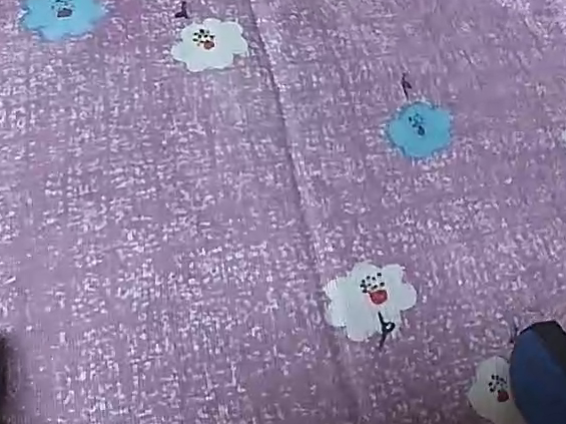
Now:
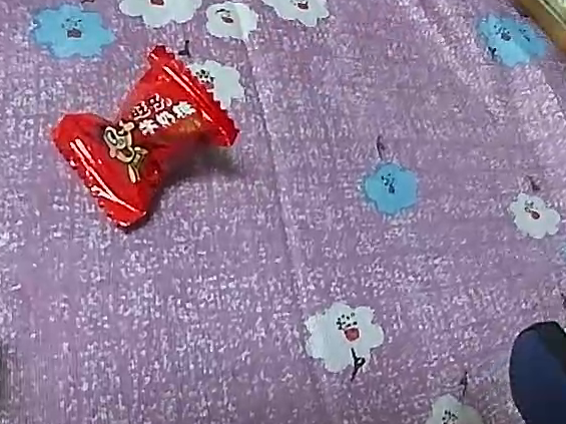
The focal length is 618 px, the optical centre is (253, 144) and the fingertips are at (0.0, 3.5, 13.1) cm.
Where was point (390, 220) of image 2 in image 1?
[420, 164]
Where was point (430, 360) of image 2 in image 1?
[472, 318]
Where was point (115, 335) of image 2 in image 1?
[113, 320]
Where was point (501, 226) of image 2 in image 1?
[552, 158]
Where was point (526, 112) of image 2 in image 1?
out of view
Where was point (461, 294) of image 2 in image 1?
[507, 240]
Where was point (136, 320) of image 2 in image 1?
[135, 302]
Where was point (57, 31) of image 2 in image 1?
[47, 14]
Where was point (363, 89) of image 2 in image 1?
[383, 26]
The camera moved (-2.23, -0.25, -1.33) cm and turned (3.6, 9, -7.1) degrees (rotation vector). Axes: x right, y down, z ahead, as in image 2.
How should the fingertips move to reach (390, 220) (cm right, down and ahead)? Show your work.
Same point in image 1: (420, 164)
Lens distortion: small
Corrected for the turn = (420, 164) rotated by (-3.6, -9, 7.1) degrees = (314, 216)
Parallax in x = 314 - 390 = -76 px
Pixels from centre = 314 - 253 = 61 px
Depth = (focal length * move right - pixels from centre * move ahead) / parallax = (618 * (-2.23) - 61 * (-1.33)) / (-76) = (-1378.14 - (-81.13)) / (-76) = -1297.01 / (-76) = 17.1 cm
Right of the camera = (x - centre x) * depth / focal length = (390 - 253) * 17.1 / 618 = 3.8 cm
Down from the camera = (y - centre y) * depth / focal length = (220 - 144) * 17.1 / 618 = 2.1 cm
From the fingertips = (right, down, depth) - fingertips = (3.8, 2.1, 17.1) - (0.0, 3.5, 13.1) = (3.8, -1.4, 4.0) cm
Between the fingers? no
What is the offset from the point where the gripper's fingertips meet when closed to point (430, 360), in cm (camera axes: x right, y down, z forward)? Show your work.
Same point in image 1: (472, 318)
Lens distortion: large, but it mostly cancels out here
Corrected for the turn = (472, 318) rotated by (-3.6, -9, 7.1) degrees = (347, 372)
Parallax in x = 347 - 430 = -83 px
Pixels from centre = 347 - 253 = 94 px
Depth = (focal length * move right - pixels from centre * move ahead) / parallax = (618 * (-2.23) - 94 * (-1.33)) / (-83) = (-1378.14 - (-125.02)) / (-83) = -1253.12 / (-83) = 15.1 cm
Right of the camera: about 4.7 cm
Down from the camera: about 5.7 cm
From the fingertips = (right, down, depth) - fingertips = (4.7, 5.7, 15.1) - (0.0, 3.5, 13.1) = (4.7, 2.2, 2.0) cm
Between the fingers? no
